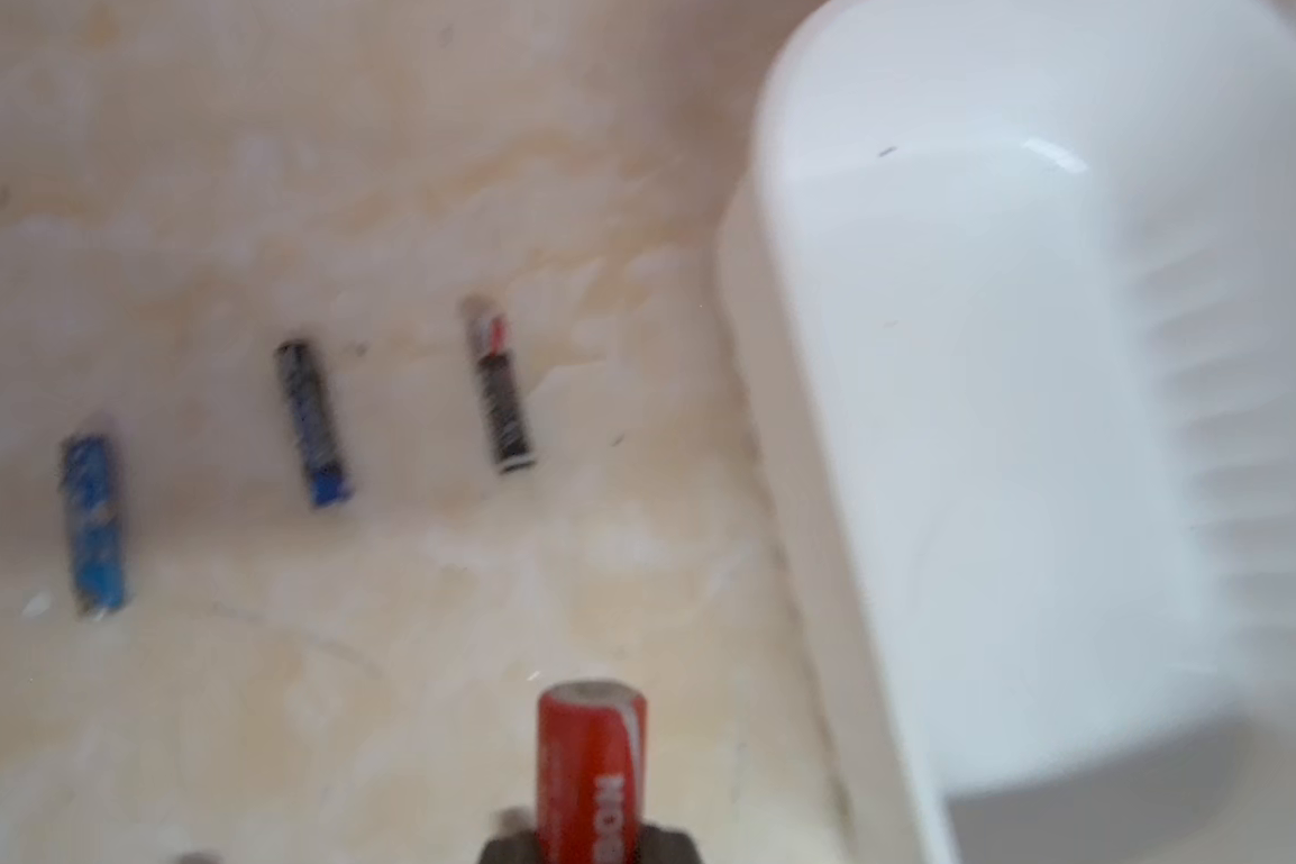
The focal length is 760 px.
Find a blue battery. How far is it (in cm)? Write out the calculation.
Location: (88, 452)
Edge pixels: (85, 432), (98, 615)
Size in the image = sqrt((98 - 85)^2 + (615 - 432)^2) = 183 px
True size ≈ 4.3 cm
Distance from the camera = focal length * true size / size in the image = 760 * 4.3 / 183 = 17.9 cm
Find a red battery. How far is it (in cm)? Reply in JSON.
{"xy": [589, 808], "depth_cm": 9.0}
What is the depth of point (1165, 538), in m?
0.245
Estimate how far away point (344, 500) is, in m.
0.203
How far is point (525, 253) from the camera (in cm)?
22.7
